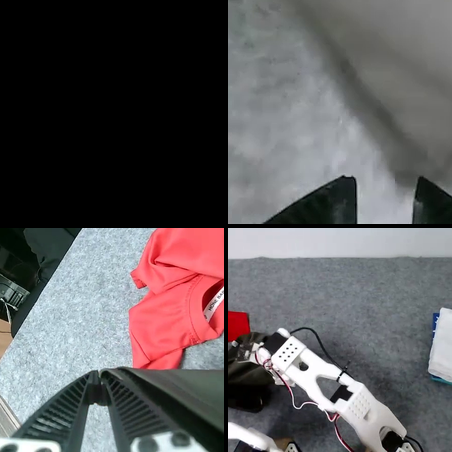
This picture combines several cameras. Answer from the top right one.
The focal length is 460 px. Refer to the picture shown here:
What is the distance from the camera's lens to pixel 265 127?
15.3 centimetres

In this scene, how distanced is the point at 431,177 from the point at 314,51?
0.192 feet

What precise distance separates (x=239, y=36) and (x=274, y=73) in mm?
15

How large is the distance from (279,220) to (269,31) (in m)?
0.056

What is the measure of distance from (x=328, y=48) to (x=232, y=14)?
0.029m

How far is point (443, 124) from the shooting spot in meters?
0.144

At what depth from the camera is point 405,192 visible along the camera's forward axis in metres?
0.158

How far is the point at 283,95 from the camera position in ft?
0.482

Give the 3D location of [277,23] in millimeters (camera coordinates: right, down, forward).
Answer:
(-18, -26, 136)

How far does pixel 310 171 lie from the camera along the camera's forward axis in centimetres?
15.9

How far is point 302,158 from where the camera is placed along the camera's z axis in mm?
157

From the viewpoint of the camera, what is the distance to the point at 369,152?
0.500 feet

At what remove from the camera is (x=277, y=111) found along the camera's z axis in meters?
0.150

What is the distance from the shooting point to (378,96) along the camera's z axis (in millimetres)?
143

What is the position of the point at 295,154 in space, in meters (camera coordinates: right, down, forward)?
(-0.015, 0.014, 0.156)

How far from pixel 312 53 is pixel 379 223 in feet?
0.222

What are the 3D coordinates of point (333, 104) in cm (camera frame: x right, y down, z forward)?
(-0.2, -0.2, 14.6)
